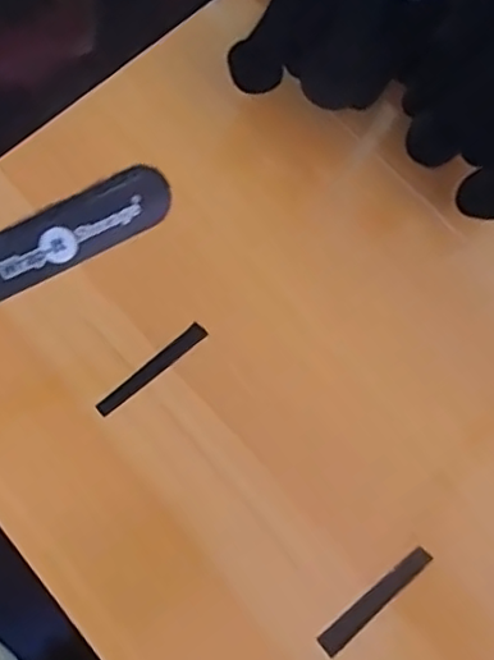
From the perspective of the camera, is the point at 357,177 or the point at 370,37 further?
the point at 357,177

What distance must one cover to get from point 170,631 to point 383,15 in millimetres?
467

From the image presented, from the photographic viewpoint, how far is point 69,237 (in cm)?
26.4

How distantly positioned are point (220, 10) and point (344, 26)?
10.4cm

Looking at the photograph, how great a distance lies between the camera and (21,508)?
575mm

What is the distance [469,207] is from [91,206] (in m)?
0.244

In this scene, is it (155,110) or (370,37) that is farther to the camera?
(155,110)

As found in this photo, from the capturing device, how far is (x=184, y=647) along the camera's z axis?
587 millimetres

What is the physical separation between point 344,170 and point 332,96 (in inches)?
4.98

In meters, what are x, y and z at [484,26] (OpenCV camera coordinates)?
(0.129, -0.168, 0.422)

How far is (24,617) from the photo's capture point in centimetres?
46.2

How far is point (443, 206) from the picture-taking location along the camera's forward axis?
20.17 inches

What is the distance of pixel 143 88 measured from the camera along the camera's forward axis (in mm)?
461

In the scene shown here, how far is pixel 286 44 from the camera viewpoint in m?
0.407

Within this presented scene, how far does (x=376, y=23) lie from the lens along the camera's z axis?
408 millimetres

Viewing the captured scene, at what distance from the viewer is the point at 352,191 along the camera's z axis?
523mm

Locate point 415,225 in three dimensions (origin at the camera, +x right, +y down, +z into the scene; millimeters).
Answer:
(113, -72, 524)

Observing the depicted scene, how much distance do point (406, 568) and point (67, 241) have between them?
248mm

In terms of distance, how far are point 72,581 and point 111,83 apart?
15.15 inches

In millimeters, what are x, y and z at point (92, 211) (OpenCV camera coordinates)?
(-56, -43, 263)
